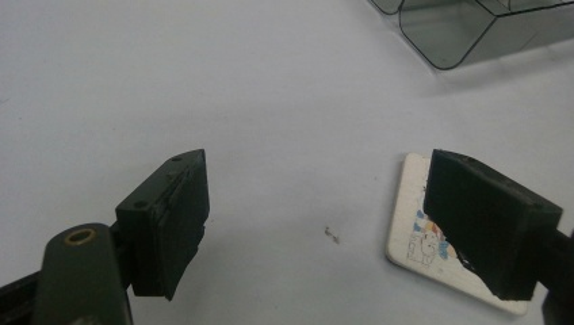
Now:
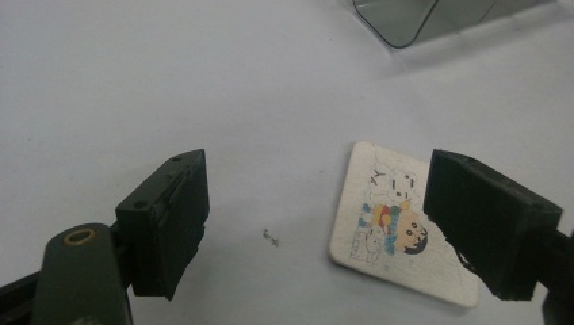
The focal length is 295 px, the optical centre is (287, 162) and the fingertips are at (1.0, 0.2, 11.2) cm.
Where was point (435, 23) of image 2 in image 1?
[479, 49]
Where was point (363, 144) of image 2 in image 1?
[415, 156]
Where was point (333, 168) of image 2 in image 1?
[387, 176]
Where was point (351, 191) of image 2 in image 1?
[405, 198]
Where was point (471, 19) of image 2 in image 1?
[511, 48]
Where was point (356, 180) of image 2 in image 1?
[410, 188]
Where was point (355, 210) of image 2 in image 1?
[410, 215]
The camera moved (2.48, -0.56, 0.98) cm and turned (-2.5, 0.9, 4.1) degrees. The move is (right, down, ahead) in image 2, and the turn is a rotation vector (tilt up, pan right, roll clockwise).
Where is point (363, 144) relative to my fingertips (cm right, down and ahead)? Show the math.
Same point in image 1: (415, 156)
Lens distortion: small
Corrected for the turn = (415, 156) rotated by (2.5, -0.9, -4.1) degrees = (409, 134)
Disparity in x = 409 - 363 = 46 px
Pixels from centre = 409 - 287 = 122 px
Depth = (focal length * move right - pixels from centre * move ahead) / disparity = (295 * 2.48 - 122 * 0.98) / 46 = (731.6 - 119.56) / 46 = 612.04 / 46 = 13.3 cm
Right of the camera = (x - centre x) * depth / focal length = (363 - 287) * 13.3 / 295 = 3.4 cm
Down from the camera = (y - centre y) * depth / focal length = (144 - 162) * 13.3 / 295 = -0.8 cm
From the fingertips = (right, down, depth) - fingertips = (3.4, -0.8, 13.3) - (1.0, 0.2, 11.2) = (2.4, -1.0, 2.1) cm
Between the fingers? no
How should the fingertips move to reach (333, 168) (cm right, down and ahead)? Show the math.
Same point in image 1: (387, 176)
Lens distortion: small
Corrected for the turn = (387, 176) rotated by (2.5, -0.9, -4.1) degrees = (382, 156)
Disparity in x = 382 - 333 = 49 px
Pixels from centre = 382 - 287 = 95 px
Depth = (focal length * move right - pixels from centre * move ahead) / disparity = (295 * 2.48 - 95 * 0.98) / 49 = (731.6 - 93.1) / 49 = 638.5 / 49 = 13.0 cm
Right of the camera = (x - centre x) * depth / focal length = (333 - 287) * 13.0 / 295 = 2.0 cm
Down from the camera = (y - centre y) * depth / focal length = (168 - 162) * 13.0 / 295 = 0.3 cm
From the fingertips = (right, down, depth) - fingertips = (2.0, 0.3, 13.0) - (1.0, 0.2, 11.2) = (1.0, 0.1, 1.8) cm
Between the fingers? no
